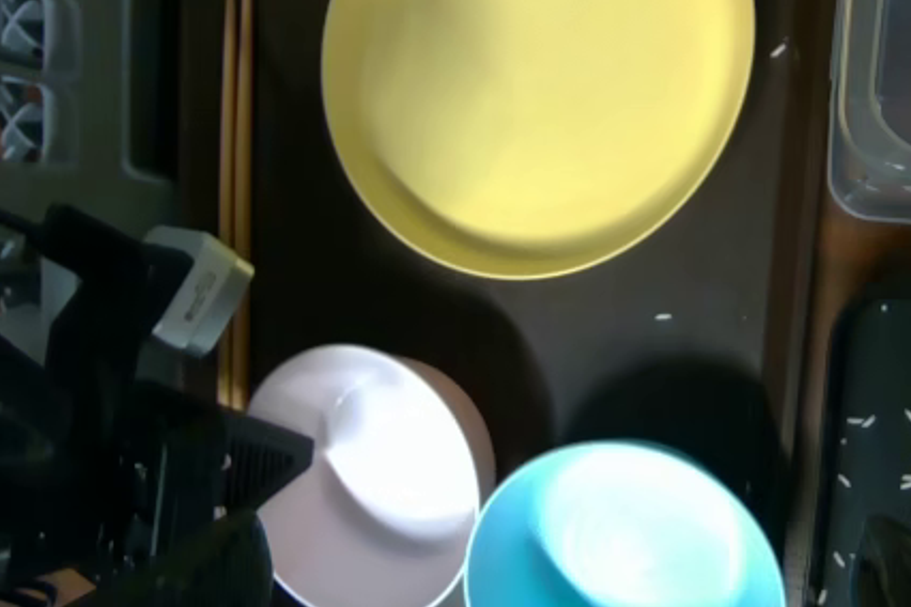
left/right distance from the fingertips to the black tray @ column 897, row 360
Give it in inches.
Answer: Right: 5.1 in
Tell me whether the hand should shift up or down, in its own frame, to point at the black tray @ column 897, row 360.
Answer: Down
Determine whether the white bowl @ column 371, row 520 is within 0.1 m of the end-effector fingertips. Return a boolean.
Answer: False
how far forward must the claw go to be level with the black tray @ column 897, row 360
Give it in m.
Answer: 0.163 m
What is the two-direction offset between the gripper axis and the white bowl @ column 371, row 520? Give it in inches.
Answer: Left: 3.5 in; down: 6.1 in
